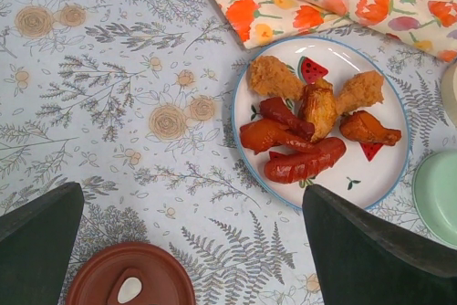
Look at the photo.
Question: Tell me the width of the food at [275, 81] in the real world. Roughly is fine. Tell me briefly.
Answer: The physical width of the food at [275, 81] comes out to 0.04 m.

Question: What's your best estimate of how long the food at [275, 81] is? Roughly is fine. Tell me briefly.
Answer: In real life, the food at [275, 81] is about 0.06 m long.

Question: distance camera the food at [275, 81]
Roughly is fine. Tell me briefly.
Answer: The food at [275, 81] has a depth from the camera of 0.41 m.

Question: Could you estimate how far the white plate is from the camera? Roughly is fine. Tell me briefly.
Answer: Looking through the camera, the white plate is about 0.43 m away.

